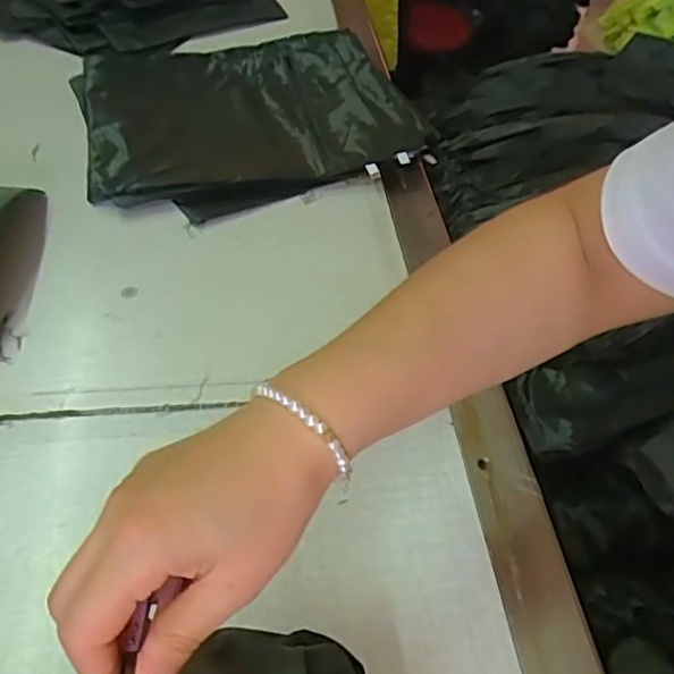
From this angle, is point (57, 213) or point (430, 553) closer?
point (430, 553)

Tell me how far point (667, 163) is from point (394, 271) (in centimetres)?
36.3

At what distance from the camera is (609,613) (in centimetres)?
93.9

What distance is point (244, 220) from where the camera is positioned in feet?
2.118

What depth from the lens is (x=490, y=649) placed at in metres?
0.393

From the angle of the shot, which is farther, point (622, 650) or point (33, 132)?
point (622, 650)

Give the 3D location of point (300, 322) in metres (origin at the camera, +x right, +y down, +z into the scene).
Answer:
(-0.032, -0.012, 0.575)

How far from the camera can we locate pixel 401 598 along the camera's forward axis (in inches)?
16.22

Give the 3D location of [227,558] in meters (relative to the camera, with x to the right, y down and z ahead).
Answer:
(-0.040, 0.082, 0.243)

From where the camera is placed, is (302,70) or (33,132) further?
(302,70)

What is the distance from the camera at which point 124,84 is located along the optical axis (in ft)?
2.663

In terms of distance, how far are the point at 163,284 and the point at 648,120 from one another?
3.461 feet

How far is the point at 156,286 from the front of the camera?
581 mm

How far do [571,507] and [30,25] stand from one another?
3.489 feet

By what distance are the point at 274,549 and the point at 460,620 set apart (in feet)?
0.678

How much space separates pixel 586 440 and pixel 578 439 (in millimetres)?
14

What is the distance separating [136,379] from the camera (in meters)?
0.510

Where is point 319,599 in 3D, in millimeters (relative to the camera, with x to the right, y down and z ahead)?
(-11, 161, 404)

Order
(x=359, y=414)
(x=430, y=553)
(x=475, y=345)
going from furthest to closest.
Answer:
(x=430, y=553)
(x=475, y=345)
(x=359, y=414)

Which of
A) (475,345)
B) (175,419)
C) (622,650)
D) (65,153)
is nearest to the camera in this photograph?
(475,345)

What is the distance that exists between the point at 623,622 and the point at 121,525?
0.897m

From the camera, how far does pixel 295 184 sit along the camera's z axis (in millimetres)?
670

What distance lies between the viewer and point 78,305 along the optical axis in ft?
1.815
